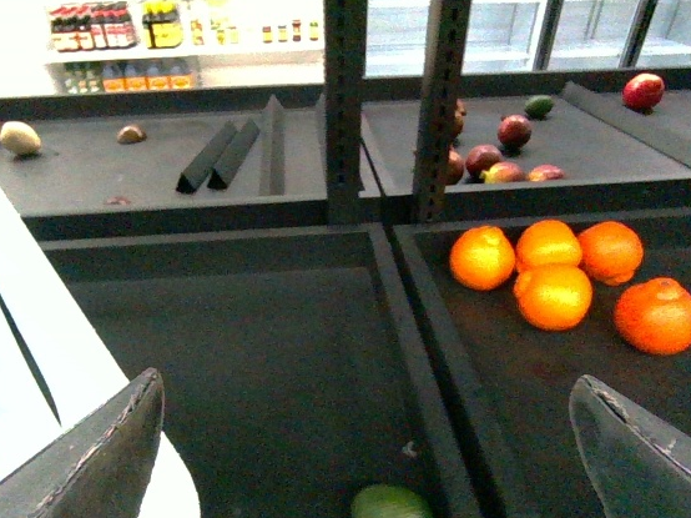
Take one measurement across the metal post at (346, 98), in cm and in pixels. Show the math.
Actual size ~ 5.2 cm
Opposite edges: (324, 98), (360, 99)
Apparent size = sqrt((360 - 324)**2 + (99 - 98)**2) = 36 px
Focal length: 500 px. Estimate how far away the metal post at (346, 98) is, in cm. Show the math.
Depth = focal length * actual size / apparent size = 500 * 5.2 / 36 = 72.2 cm
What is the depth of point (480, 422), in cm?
50.1
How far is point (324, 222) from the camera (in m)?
0.850
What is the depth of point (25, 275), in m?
0.207
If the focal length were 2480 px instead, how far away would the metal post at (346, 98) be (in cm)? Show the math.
Depth = focal length * actual size / apparent size = 2480 * 5.2 / 36 = 358.2 cm
